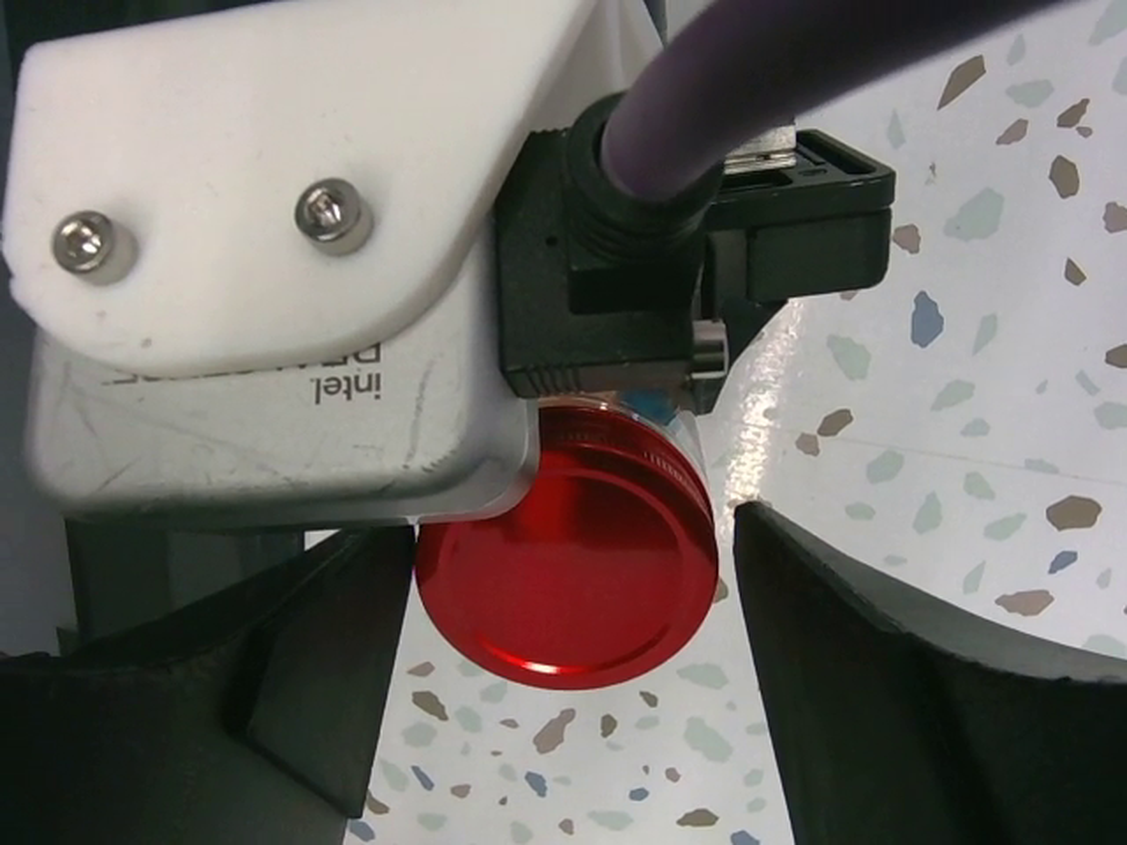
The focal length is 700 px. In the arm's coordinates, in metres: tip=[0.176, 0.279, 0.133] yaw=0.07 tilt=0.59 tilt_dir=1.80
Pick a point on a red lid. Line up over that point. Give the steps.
Red lid: at (576, 590)
Where the gripper would land: (570, 516)
Error right in the image ≈ 0.002 m
Error up in the image ≈ -0.012 m
Image right, in the arm's axes = (cos(yaw), sin(yaw)) = (cos(0.07), sin(0.07)) = (0.998, 0.070)
Image up, in the arm's axes = (-sin(yaw), cos(yaw)) = (-0.070, 0.998)
Move = error right × image right + error up × image up = 0.002 × (0.998, 0.070) + (-0.012) × (-0.070, 0.998) = (0.003, -0.012) m
Goal = tip + move = (0.176, 0.279) + (0.003, -0.012) = (0.179, 0.267) m
Distance to move = √(0.003² + (-0.012)²) = 0.012 m
Already lined up (within 0.02 m)? 0.012 < 0.02, so yes
